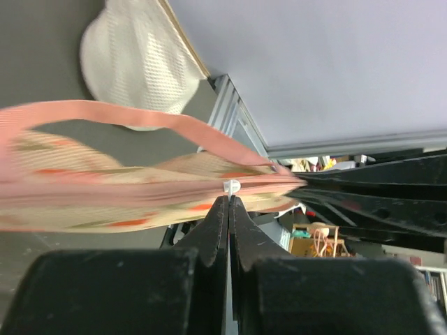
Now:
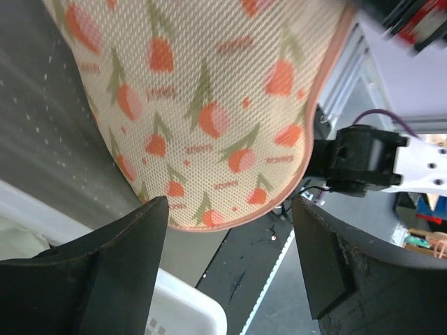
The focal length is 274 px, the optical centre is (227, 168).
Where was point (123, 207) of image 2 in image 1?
hidden
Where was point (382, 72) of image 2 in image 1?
[253, 115]
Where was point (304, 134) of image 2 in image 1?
moved
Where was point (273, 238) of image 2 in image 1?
hidden
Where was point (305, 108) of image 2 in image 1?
moved
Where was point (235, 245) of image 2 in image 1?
hidden
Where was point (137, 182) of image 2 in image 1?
hidden
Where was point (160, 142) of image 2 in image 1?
moved
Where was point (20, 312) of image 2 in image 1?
on the gripper
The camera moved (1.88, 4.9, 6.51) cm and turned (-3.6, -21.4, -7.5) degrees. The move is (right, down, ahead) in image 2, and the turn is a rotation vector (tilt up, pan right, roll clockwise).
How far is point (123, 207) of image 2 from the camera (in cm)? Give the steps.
Match in image 1: hidden, so can't triangulate
Depth ≈ 28.3 cm
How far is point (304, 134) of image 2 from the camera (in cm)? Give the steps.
Match in image 1: it moved, so can't triangulate
Depth ≈ 19.7 cm
